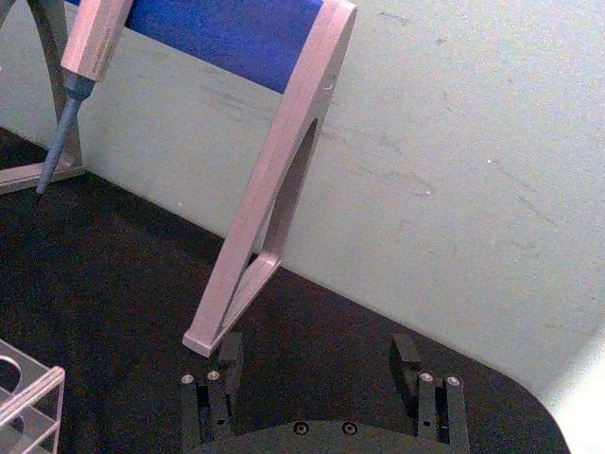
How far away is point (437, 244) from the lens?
0.40 meters

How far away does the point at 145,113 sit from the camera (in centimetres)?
44.3

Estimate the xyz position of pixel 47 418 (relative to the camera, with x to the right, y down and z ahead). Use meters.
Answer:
(-0.122, 0.092, 0.178)

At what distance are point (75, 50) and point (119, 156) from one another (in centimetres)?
22.9

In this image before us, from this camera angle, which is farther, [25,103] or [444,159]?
[25,103]

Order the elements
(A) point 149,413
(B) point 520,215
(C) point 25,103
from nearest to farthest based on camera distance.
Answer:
(A) point 149,413
(B) point 520,215
(C) point 25,103

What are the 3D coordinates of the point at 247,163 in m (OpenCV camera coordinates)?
(-0.061, -0.074, 0.429)

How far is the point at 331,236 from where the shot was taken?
1.392 ft

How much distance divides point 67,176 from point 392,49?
39.8 centimetres

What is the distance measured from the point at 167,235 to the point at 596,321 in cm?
46.6

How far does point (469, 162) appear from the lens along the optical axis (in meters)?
0.36

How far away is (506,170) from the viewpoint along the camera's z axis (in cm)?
35.7

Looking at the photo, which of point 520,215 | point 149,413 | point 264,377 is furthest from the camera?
point 520,215

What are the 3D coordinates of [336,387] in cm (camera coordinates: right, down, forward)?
(3.0, 13.6, 31.5)

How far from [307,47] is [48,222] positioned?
0.31 m

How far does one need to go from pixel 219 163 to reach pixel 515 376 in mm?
420

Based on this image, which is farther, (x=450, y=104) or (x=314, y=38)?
(x=450, y=104)

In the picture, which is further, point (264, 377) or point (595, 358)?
point (595, 358)

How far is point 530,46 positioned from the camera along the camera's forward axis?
32.0 cm

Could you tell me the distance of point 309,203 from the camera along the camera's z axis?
41.9 centimetres

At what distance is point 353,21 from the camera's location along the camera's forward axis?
0.26m

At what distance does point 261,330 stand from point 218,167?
20.2 cm

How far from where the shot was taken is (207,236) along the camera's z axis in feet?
1.47
